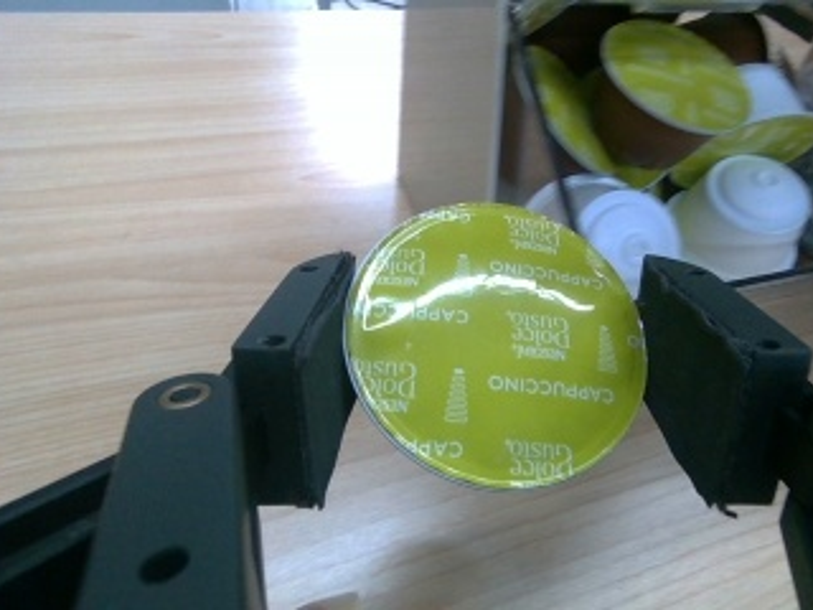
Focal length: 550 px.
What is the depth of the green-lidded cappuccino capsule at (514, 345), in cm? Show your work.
True span ≈ 4.9 cm
Edges: (346, 345), (644, 345)
Apparent span = 644 - 346 = 298 px
Depth = focal length * true span / apparent span = 550 * 4.9 / 298 = 9.0 cm
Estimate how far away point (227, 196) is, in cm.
26.9
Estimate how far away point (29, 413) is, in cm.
18.5
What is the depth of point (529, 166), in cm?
16.1
